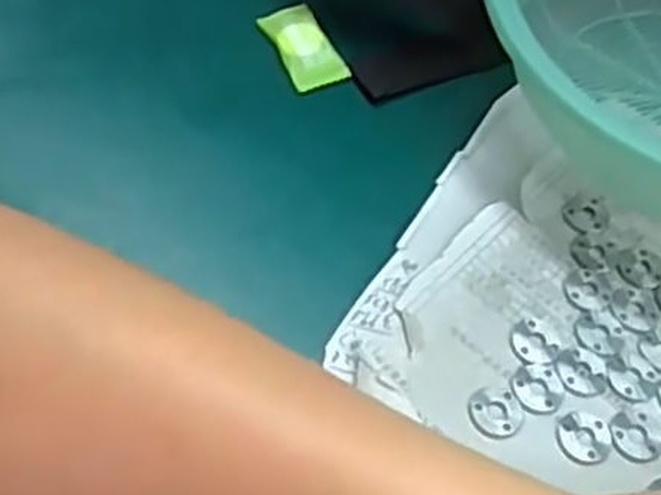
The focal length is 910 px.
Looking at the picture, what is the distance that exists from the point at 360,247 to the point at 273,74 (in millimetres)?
93

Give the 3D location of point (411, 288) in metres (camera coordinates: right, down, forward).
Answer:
(0.029, 0.014, 0.322)

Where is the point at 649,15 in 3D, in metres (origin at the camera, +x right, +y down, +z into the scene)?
(0.147, -0.107, 0.409)

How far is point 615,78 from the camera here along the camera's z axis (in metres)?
0.384

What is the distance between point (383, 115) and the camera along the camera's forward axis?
0.368m

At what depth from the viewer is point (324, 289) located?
1.054 feet

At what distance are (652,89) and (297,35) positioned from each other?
0.507 ft

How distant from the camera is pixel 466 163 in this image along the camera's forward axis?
351 millimetres

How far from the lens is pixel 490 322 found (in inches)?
12.53

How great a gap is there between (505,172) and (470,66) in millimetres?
59

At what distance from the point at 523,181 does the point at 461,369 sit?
0.082 m

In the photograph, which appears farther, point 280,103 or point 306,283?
point 280,103

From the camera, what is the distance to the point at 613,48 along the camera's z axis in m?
0.394

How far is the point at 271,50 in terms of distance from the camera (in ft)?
1.258

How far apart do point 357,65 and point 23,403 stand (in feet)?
0.668

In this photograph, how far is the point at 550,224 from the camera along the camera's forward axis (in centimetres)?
34.3

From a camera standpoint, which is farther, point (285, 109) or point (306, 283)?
point (285, 109)

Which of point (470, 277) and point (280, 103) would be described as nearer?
point (470, 277)

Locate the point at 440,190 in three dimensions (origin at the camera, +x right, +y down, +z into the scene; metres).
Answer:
(0.042, -0.022, 0.344)

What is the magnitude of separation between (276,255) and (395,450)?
0.114 metres

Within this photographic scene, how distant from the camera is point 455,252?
33.1 centimetres
